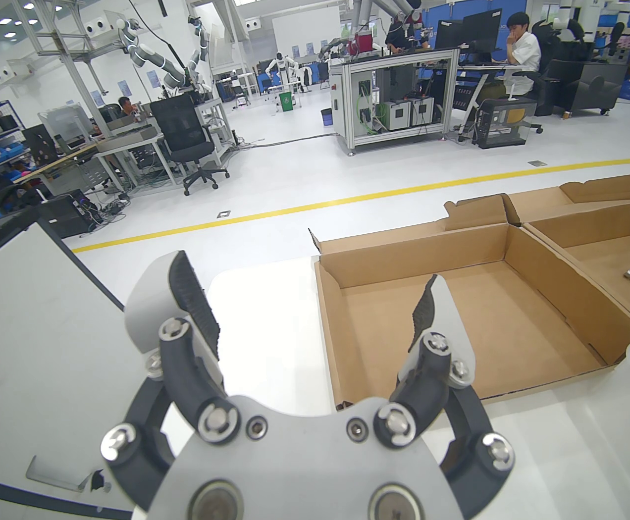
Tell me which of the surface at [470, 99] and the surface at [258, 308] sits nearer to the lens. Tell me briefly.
Closer: the surface at [258, 308]
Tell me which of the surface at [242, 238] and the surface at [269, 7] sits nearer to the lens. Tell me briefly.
Closer: the surface at [242, 238]
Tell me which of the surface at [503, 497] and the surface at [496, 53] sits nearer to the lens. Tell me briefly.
Closer: the surface at [503, 497]
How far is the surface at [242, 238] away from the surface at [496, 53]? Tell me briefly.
That's roughly 3.59 meters.
